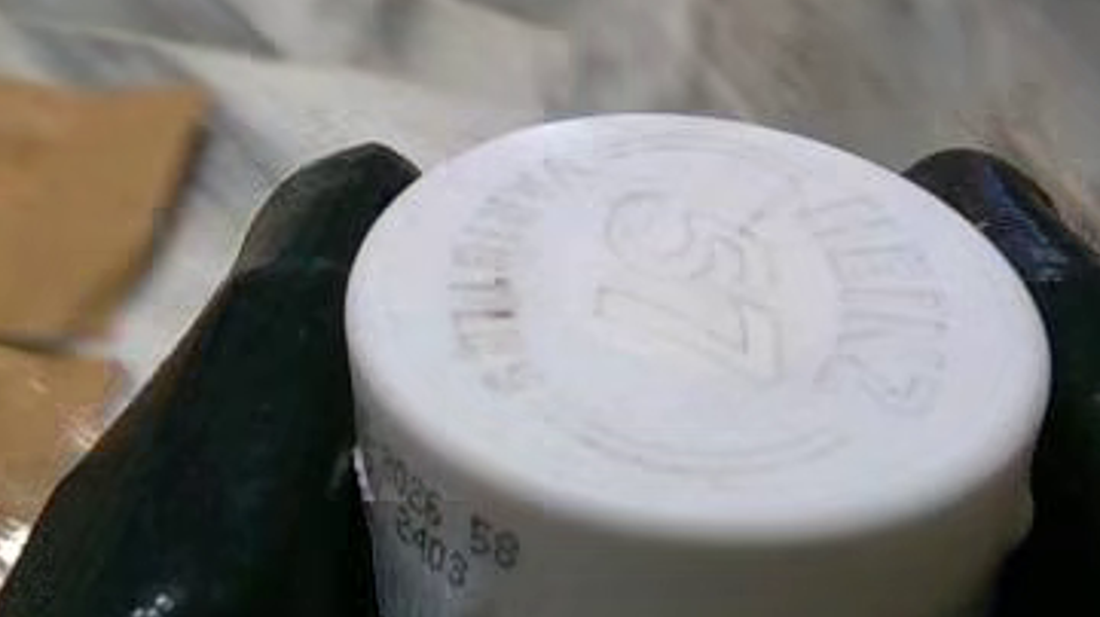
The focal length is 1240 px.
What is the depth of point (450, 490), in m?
0.06
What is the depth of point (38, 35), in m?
1.02
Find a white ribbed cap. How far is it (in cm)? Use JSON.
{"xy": [701, 432], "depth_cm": 5.8}
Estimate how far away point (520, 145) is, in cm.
7.6
